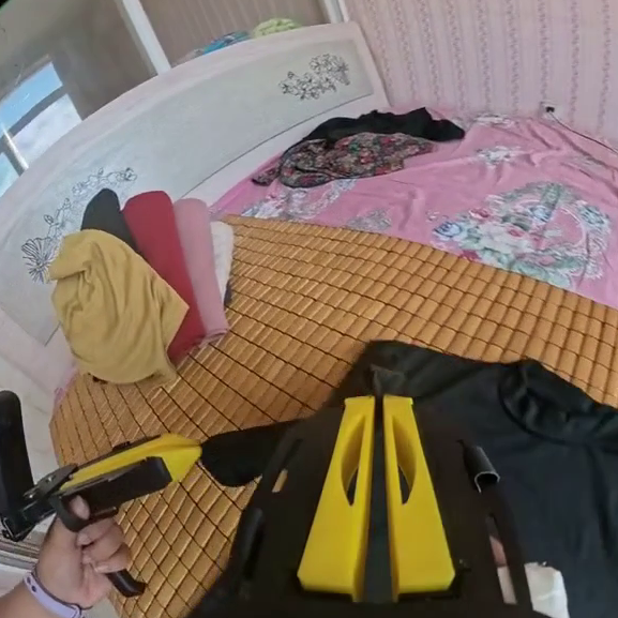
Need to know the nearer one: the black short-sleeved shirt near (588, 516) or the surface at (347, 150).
The black short-sleeved shirt near (588, 516) is closer.
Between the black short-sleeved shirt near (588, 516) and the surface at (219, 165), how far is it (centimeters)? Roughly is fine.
Around 135 centimeters.
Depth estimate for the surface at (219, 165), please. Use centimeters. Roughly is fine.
I'd estimate 109 centimeters.
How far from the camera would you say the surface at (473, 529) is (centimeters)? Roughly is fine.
Around 5 centimeters.
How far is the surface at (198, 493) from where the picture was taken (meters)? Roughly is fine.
Depth: 0.37 meters.
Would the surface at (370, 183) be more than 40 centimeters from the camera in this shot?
Yes
